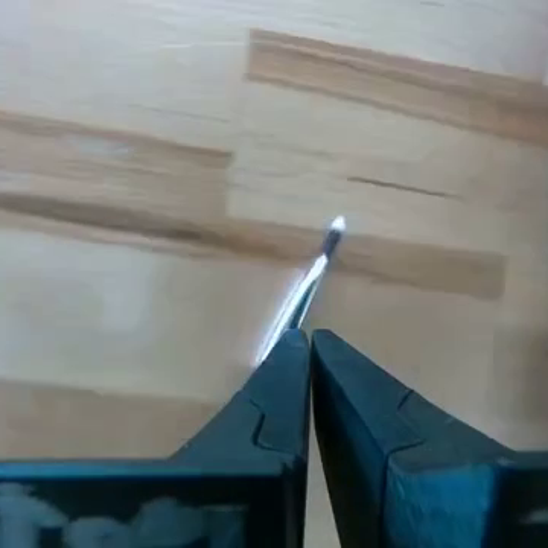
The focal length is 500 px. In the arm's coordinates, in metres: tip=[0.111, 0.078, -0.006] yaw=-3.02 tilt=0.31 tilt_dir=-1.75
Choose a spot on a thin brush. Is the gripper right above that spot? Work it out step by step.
Thin brush: pixel (309, 282)
Going straight down, the gripper lands at: (307, 340)
Gap right in the picture ~ 0.000 m
Gap up in the picture ~ 0.015 m
Picture right, in the arm's axes = (cos(yaw), sin(yaw)) = (cos(-3.02), sin(-3.02)) = (-0.993, -0.121)
Picture up, in the arm's axes = (-sin(yaw), cos(yaw)) = (0.121, -0.993)
Move = gap right * picture right + gap up * picture up = 0.000 * (-0.993, -0.121) + 0.015 * (0.121, -0.993) = (0.002, -0.015) m
New position = tip + move = (0.111, 0.078) + (0.002, -0.015) = (0.113, 0.063) m
Length of the move = sqrt(0.002**2 + (-0.015)**2) = 0.015 m
Lined up (within 0.02 m)? 0.015 < 0.02, so yes
